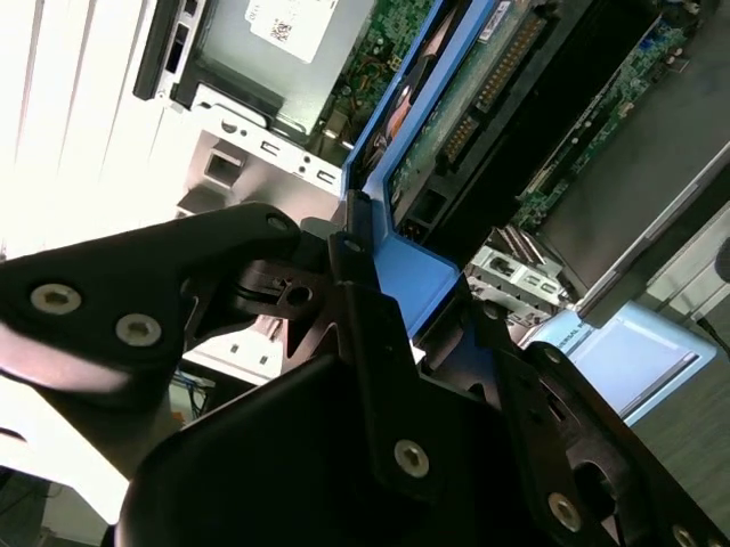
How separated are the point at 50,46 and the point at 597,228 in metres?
0.503

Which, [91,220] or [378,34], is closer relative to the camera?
[378,34]

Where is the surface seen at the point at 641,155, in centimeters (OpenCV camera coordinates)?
(22.9, -9.6, 37.0)

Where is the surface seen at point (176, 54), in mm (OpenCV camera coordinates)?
(-105, -121, 250)

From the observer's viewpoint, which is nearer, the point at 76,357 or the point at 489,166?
the point at 76,357

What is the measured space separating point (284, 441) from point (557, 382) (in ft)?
0.251

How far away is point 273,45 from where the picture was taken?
257mm

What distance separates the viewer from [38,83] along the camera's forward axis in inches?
16.30

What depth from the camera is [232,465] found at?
6.0cm

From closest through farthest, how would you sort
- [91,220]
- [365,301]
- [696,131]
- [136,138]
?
[365,301] → [696,131] → [136,138] → [91,220]

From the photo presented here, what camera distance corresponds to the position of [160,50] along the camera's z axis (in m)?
0.244

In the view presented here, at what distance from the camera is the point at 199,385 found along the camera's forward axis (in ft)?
4.698

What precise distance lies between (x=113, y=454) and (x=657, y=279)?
1.962ft

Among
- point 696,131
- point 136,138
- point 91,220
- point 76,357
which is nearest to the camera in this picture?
point 76,357

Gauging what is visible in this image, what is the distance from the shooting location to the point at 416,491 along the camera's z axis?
0.061 m

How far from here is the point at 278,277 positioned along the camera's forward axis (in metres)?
0.109

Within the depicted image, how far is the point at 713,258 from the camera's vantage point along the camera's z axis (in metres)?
0.510

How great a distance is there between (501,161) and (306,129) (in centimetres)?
18.2

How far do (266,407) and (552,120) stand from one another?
4.00 inches

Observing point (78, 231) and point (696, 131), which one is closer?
point (696, 131)

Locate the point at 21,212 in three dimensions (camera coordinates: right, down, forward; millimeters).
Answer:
(-369, -63, 481)

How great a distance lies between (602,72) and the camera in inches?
4.40

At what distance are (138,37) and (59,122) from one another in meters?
0.120
